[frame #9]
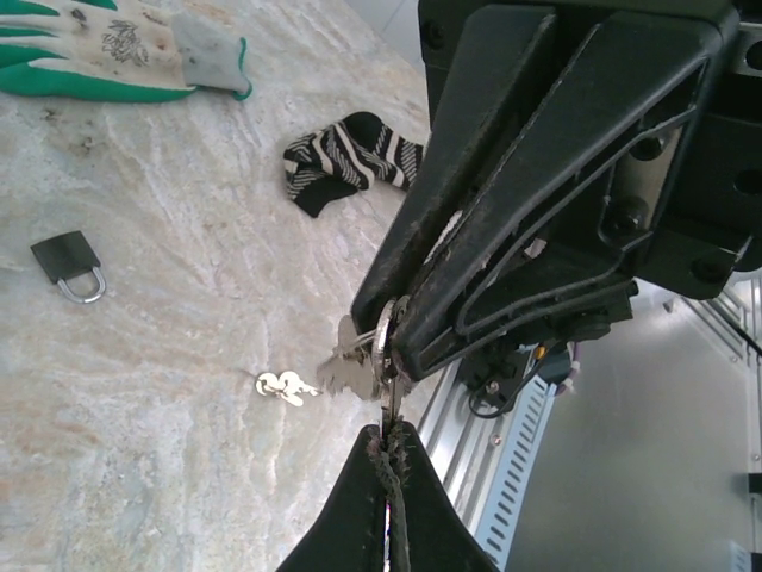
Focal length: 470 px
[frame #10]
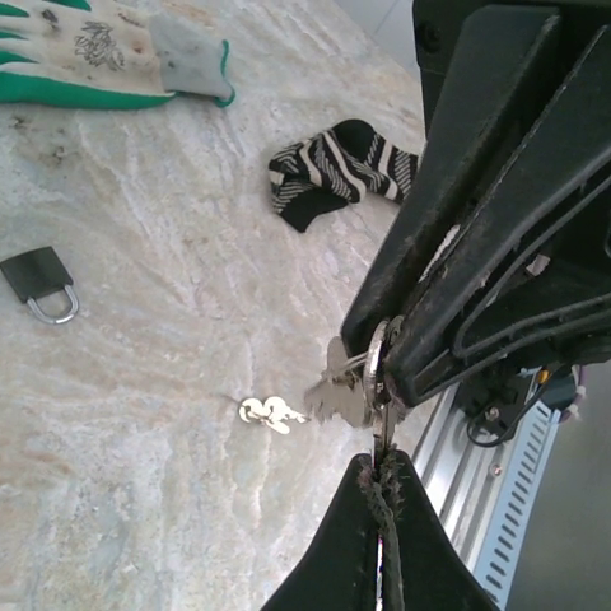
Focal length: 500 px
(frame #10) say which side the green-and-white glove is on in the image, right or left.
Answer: left
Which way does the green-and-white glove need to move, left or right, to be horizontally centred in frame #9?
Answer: right
